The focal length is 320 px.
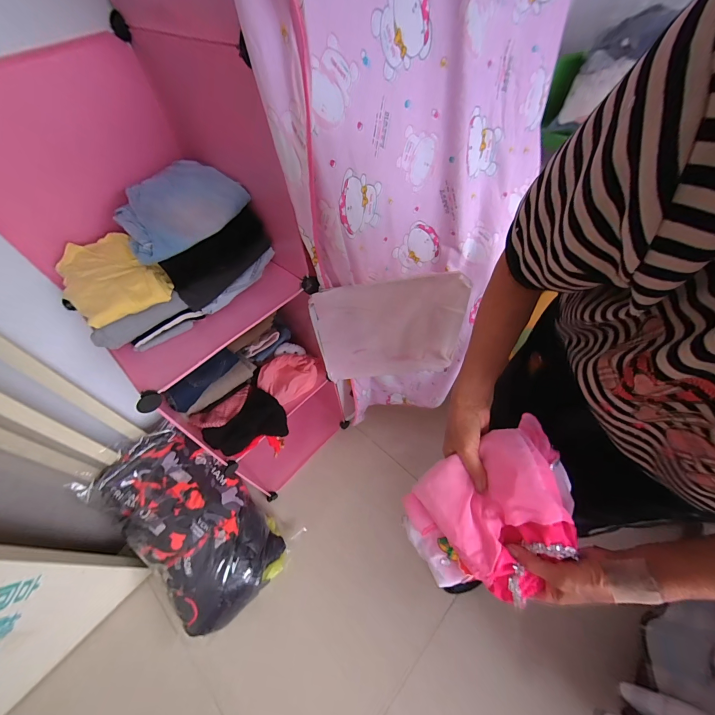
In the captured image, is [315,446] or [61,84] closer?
[61,84]

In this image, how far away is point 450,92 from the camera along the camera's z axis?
1.807 ft

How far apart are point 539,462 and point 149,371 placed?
24.48 inches

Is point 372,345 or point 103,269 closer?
point 103,269

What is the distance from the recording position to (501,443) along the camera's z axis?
0.399 m

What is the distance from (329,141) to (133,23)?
0.355 meters

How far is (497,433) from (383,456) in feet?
3.030

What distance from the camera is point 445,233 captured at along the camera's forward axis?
72.9 cm

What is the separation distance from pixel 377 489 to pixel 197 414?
0.764m

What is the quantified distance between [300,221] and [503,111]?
46.7 centimetres

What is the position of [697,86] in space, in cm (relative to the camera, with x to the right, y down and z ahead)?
(13.5, -10.8, 12.7)

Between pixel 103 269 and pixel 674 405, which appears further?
pixel 103 269

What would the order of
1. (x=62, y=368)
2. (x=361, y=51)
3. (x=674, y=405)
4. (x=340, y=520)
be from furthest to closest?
1. (x=340, y=520)
2. (x=62, y=368)
3. (x=361, y=51)
4. (x=674, y=405)

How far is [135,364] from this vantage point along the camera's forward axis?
0.566 meters

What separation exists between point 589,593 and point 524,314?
12.18 inches

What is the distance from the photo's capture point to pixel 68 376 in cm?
73.6

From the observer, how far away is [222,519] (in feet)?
2.888

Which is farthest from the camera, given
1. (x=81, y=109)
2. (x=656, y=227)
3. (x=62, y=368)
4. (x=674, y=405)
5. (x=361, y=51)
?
(x=62, y=368)

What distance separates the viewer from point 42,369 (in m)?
0.680

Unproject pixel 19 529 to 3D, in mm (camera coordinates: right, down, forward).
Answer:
(-789, 401, 749)

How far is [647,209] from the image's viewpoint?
0.511 feet

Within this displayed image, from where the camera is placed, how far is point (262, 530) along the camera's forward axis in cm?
93.6

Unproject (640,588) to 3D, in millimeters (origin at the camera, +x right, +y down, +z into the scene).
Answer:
(282, 230, 320)
